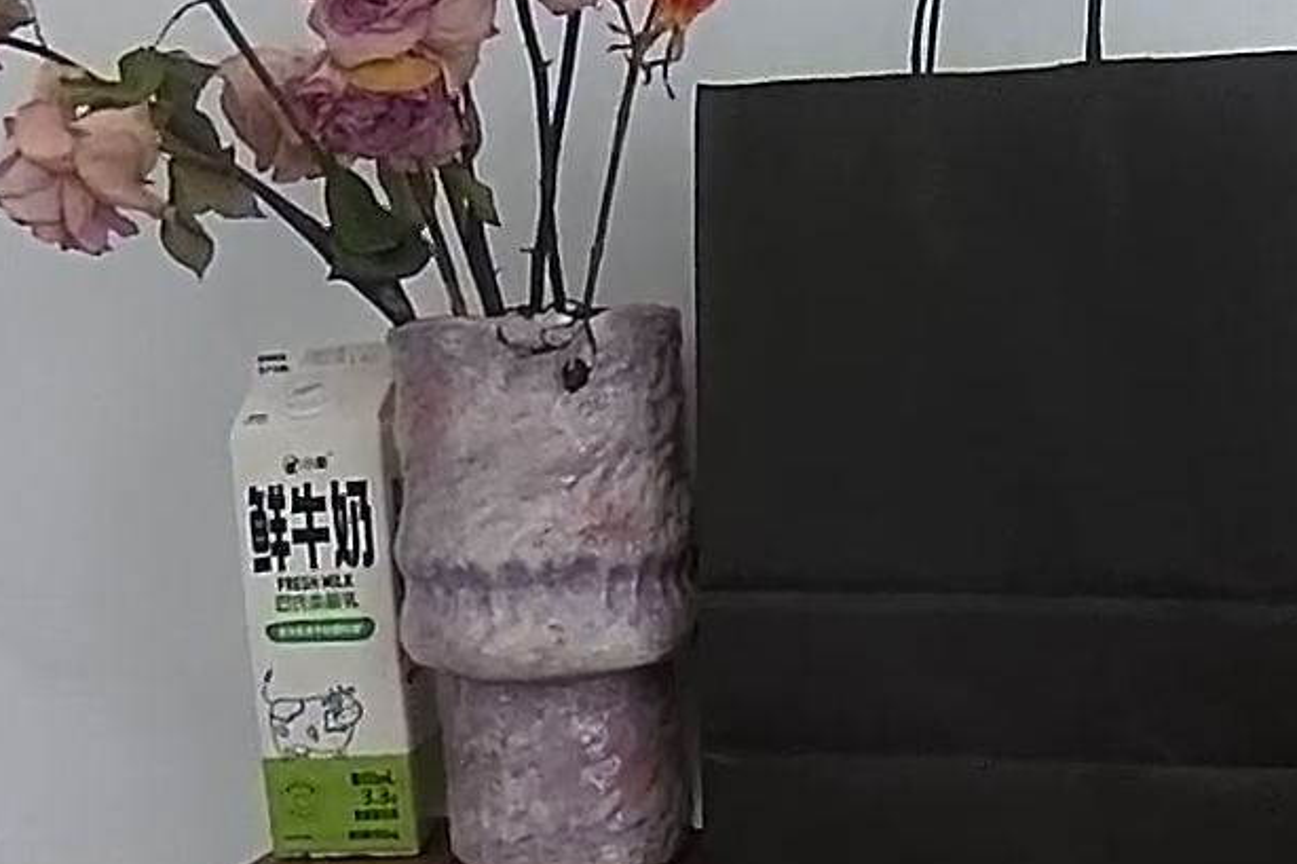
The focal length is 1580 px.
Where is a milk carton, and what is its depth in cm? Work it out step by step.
Location: (339, 710)
Opposite edges: (301, 351), (352, 854)
Apparent size = √((352 - 301)² + (854 - 351)²) = 506 px
Physical size ≈ 23.2 cm
Depth = focal length · physical size / apparent size = 1580 · 23.2 / 506 = 72.4 cm
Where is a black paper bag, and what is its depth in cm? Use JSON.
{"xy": [1019, 330], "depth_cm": 56.7}
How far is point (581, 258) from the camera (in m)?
0.654
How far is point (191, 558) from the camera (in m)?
0.825
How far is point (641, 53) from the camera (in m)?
0.473
